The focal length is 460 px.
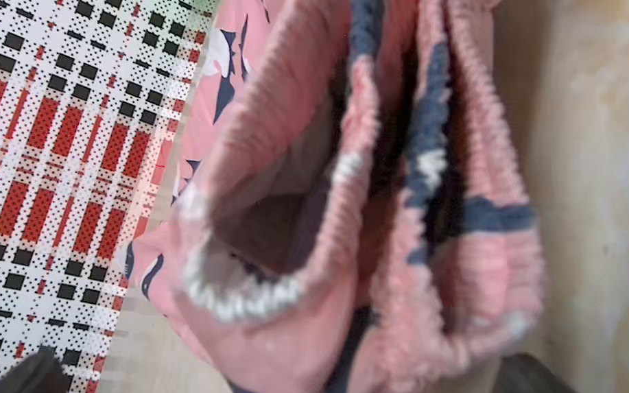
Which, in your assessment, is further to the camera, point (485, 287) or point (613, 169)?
point (613, 169)

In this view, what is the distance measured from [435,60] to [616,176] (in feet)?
0.27

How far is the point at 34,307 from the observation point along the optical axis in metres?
0.63

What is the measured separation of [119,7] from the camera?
64.6 cm

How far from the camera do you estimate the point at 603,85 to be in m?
0.15

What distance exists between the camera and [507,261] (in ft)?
0.30

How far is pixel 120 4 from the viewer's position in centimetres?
64.7

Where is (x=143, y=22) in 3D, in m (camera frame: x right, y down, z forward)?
(-0.267, -0.253, 0.668)

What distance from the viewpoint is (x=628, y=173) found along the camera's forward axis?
13.8 cm

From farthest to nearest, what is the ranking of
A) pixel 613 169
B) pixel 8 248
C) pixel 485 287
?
pixel 8 248, pixel 613 169, pixel 485 287

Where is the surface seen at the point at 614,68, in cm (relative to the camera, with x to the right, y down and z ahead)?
(9.1, -3.8, 14.6)

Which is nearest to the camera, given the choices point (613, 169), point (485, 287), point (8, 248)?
point (485, 287)

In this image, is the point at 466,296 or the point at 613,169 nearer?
the point at 466,296

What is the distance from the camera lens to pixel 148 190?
27.53 inches

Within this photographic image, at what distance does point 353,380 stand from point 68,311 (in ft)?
2.20

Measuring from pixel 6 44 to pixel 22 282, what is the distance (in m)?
0.31

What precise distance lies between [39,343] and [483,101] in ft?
2.35

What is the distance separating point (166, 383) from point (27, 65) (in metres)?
0.46

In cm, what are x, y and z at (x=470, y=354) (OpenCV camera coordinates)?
(2.7, 2.6, 9.0)

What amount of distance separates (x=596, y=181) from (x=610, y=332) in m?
0.04

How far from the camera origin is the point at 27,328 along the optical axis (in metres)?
0.63

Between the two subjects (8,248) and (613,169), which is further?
(8,248)

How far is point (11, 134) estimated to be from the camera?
1.944ft
